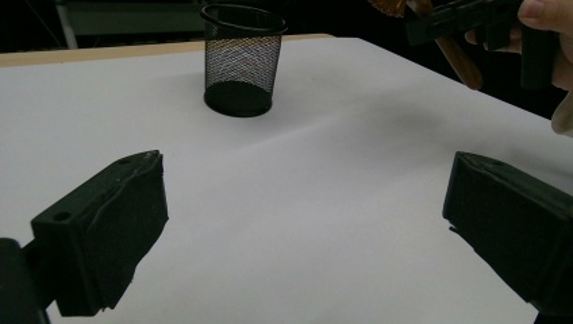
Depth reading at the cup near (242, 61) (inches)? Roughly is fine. 12
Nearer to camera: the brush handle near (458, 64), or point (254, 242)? point (254, 242)
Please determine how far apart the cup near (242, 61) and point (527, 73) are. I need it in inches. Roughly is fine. 11
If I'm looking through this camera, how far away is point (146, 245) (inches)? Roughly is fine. 3
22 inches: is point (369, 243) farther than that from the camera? no
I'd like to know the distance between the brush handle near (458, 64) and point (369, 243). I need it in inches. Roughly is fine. 8
